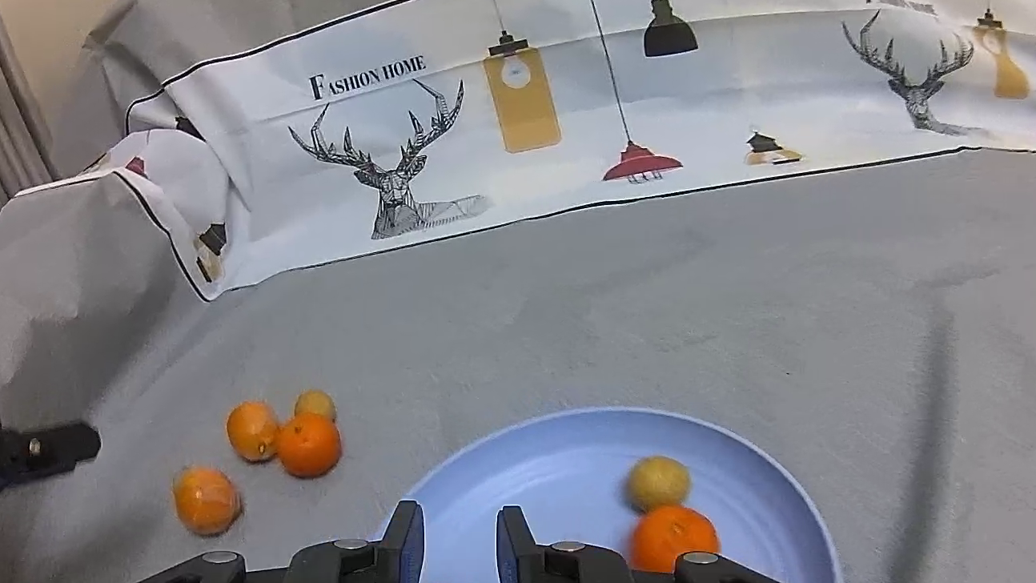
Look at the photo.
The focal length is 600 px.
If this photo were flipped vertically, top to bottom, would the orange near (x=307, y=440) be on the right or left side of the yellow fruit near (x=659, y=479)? left
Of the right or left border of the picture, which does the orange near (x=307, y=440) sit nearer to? left
